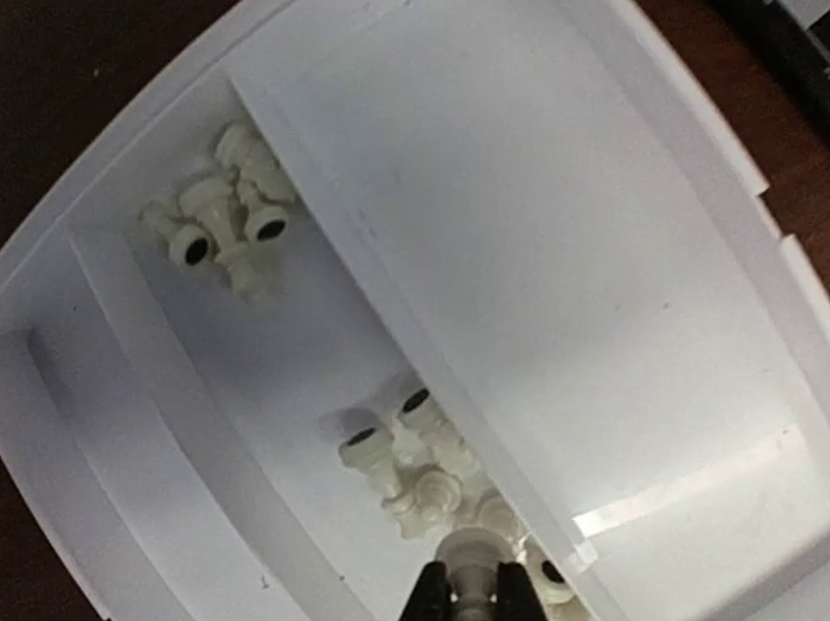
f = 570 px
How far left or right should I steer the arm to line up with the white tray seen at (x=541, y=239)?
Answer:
21 mm right.
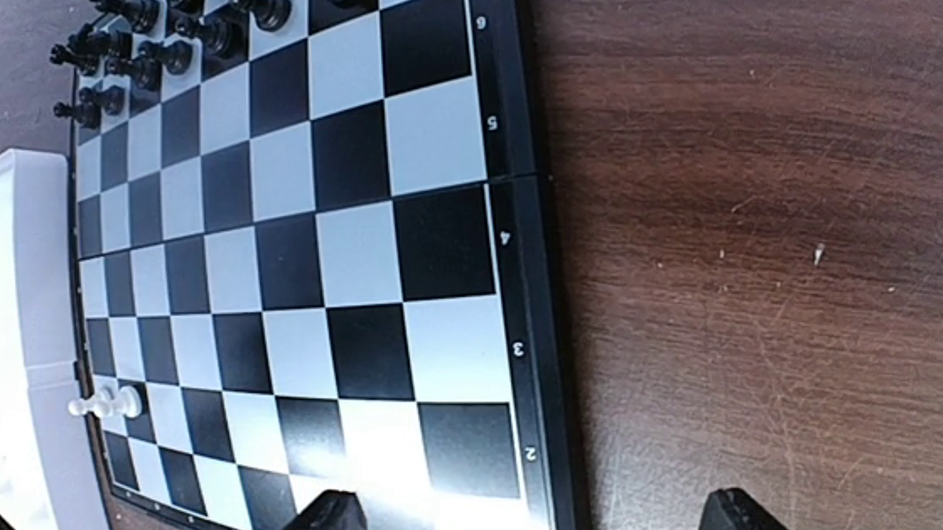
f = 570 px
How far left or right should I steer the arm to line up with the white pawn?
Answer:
221 mm left.
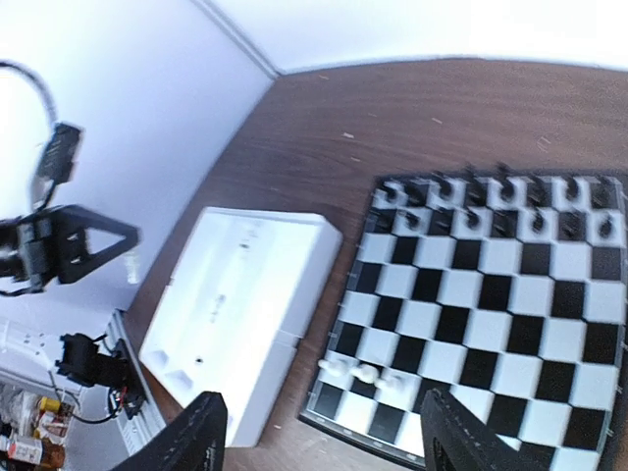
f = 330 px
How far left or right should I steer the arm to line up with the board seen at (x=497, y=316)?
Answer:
141 mm right.
